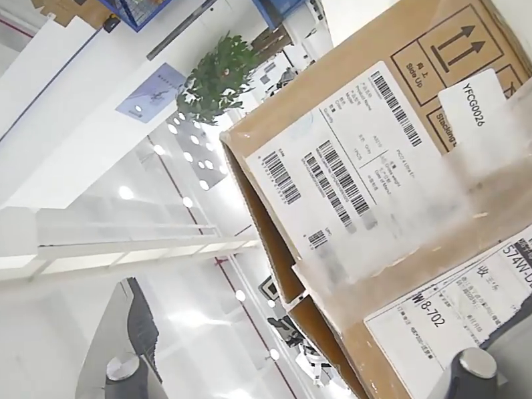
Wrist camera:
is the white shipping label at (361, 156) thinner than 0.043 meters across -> No
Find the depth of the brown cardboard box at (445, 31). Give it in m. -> 0.167
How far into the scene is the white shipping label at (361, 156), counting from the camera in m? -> 0.187
